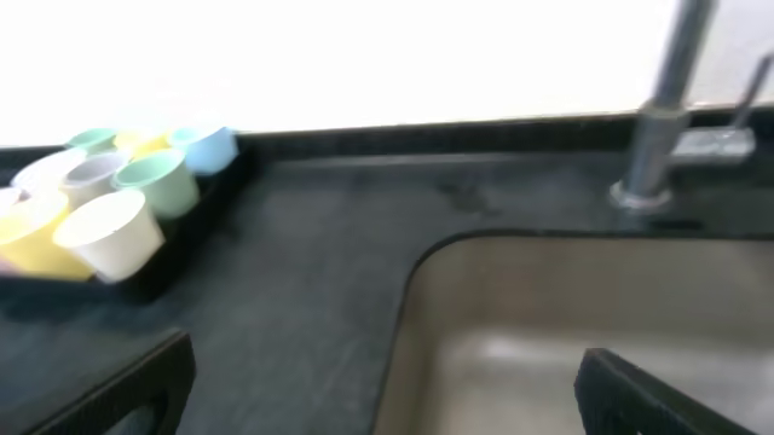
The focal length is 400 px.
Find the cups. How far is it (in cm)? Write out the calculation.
Location: (111, 230)
Opposite edges: (87, 263), (144, 199)
Size in the image = √((144 − 87)² + (263 − 199)²) = 86 px
Actual size ≈ 7.5 cm
Depth = focal length × actual size / size in the image = 400 × 7.5 / 86 = 34.9 cm
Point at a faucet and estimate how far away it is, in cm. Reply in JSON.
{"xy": [660, 121], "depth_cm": 33.2}
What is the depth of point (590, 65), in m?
0.411
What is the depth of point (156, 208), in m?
0.429
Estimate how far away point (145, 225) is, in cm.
37.6
